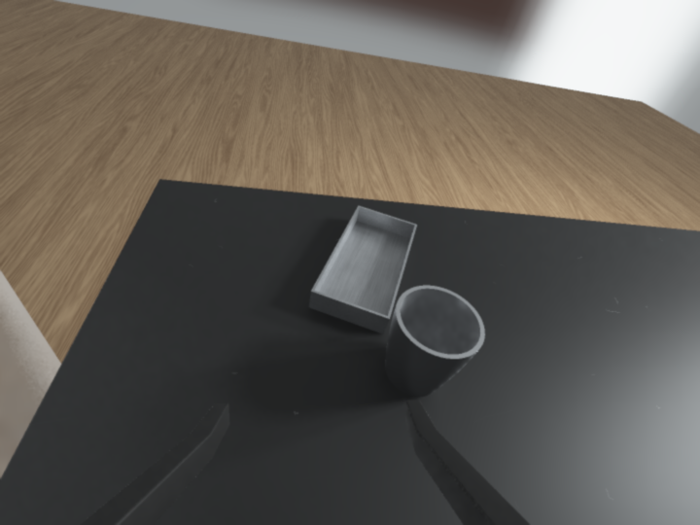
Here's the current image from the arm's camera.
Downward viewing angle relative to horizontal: 42 degrees
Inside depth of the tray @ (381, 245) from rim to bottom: 0.020 m
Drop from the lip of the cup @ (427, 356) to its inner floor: 0.061 m
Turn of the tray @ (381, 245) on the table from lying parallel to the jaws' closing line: 72 degrees
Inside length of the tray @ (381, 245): 0.147 m
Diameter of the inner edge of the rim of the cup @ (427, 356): 0.059 m
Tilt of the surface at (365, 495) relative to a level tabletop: 0 degrees
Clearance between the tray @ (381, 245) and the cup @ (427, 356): 0.012 m
